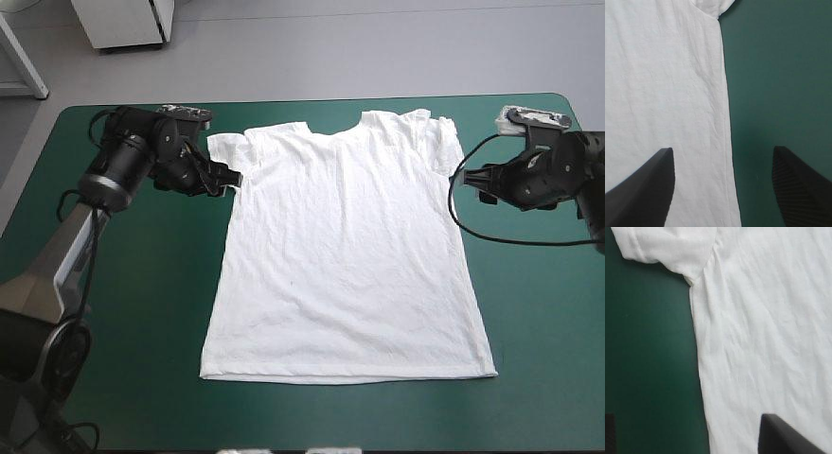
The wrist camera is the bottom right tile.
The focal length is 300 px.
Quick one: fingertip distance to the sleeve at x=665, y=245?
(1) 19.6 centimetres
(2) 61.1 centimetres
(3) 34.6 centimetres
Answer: (1) 19.6 centimetres
